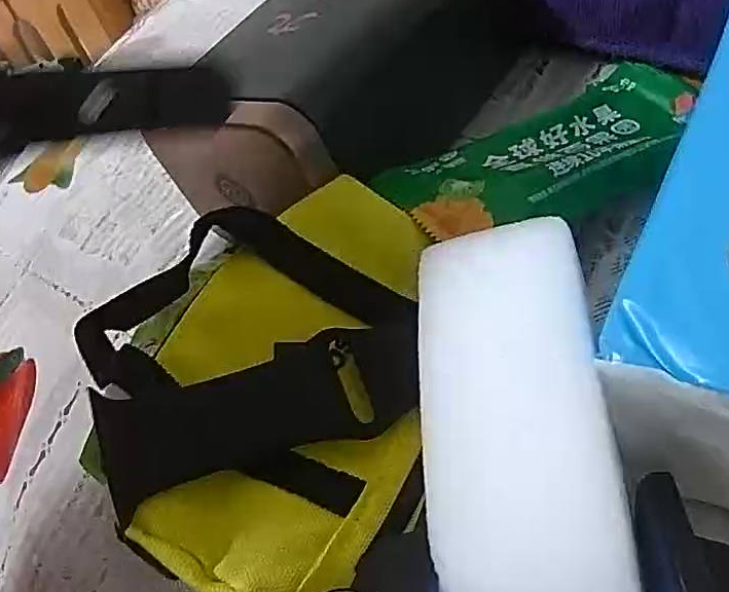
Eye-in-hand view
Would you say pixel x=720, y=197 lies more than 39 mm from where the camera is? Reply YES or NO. YES
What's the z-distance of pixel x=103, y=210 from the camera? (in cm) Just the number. 30
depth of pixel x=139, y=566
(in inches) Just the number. 7
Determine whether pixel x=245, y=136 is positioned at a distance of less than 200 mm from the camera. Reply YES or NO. YES
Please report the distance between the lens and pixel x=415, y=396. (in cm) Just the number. 15
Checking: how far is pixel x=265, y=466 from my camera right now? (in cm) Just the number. 14
